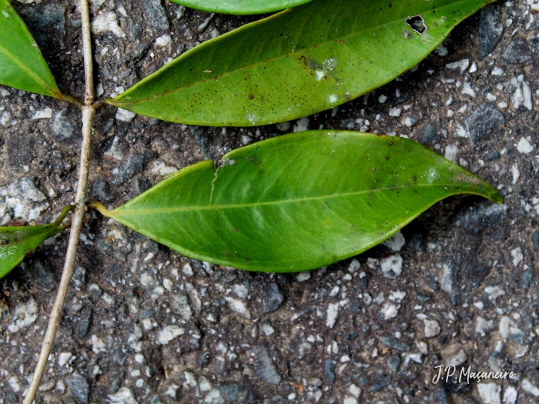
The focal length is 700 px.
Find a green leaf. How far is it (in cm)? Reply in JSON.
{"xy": [297, 198], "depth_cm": 13.1}
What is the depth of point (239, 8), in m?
0.13
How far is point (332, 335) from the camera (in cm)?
14.2
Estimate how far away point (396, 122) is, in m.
0.14
